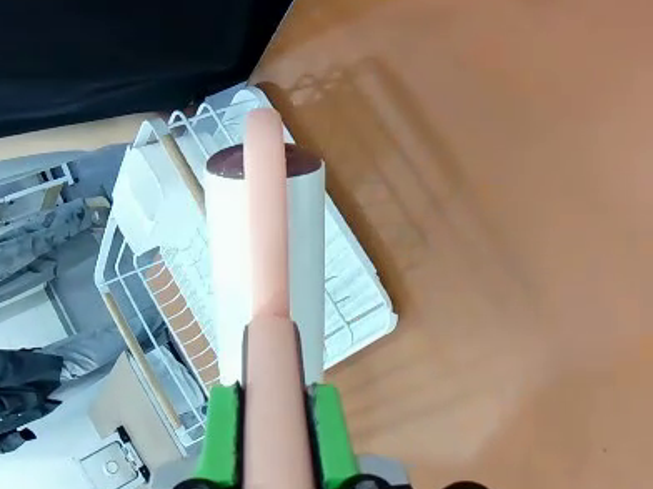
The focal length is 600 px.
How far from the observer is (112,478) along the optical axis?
87.01 inches

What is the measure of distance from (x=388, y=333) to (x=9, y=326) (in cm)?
479.7

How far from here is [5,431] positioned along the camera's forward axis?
257.8 centimetres

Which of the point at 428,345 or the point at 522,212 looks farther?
the point at 428,345

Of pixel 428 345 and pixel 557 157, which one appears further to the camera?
pixel 428 345

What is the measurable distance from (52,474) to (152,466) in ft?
4.025

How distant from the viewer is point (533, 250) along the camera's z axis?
48.2 centimetres

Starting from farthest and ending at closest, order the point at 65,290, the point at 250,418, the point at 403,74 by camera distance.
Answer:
the point at 65,290
the point at 403,74
the point at 250,418

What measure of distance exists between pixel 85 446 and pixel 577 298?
328.1 cm

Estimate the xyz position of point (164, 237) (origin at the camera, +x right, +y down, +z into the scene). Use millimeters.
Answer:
(-195, -10, 707)

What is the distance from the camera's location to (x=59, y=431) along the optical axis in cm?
309.2

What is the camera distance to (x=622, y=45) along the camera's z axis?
1.204ft

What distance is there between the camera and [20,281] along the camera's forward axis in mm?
3842

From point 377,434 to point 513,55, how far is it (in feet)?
1.638

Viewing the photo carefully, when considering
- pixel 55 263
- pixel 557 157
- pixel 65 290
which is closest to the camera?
pixel 557 157

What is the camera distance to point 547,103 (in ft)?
1.408

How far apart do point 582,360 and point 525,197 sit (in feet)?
0.482

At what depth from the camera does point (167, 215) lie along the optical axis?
2.190 feet

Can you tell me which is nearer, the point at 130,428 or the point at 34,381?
the point at 130,428

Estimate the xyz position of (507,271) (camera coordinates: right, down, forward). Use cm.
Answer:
(15.8, 2.3, 51.0)

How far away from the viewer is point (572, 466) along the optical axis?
0.515m

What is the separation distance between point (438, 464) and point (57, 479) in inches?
119.38

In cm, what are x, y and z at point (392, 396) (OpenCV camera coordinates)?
(7.8, 17.8, 69.0)
